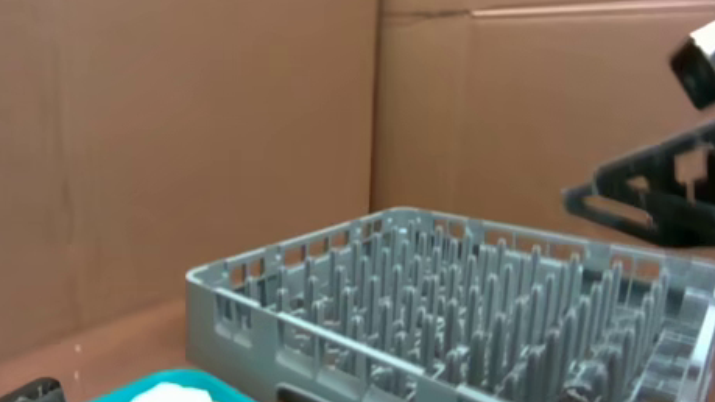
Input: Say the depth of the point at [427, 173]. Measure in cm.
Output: It's roughly 109.5 centimeters from the lens.
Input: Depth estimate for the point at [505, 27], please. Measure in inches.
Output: That's 37.5 inches.
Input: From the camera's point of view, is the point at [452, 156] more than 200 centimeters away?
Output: No
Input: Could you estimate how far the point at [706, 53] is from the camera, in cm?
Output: The depth is 31.4 centimeters.
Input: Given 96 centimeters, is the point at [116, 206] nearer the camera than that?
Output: Yes
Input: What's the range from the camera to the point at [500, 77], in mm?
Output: Looks like 972 millimeters.
